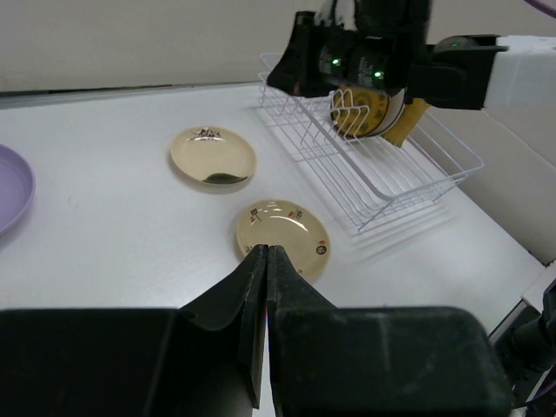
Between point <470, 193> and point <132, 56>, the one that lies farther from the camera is point <470, 193>.
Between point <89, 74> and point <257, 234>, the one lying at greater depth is point <89, 74>.
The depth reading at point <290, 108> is 802 mm.
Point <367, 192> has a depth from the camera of 684 mm.
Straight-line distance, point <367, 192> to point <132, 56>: 530 mm.
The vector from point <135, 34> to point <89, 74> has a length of 113 mm.
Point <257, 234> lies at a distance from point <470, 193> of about 594 mm.
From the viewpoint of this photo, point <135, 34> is 623 mm away.
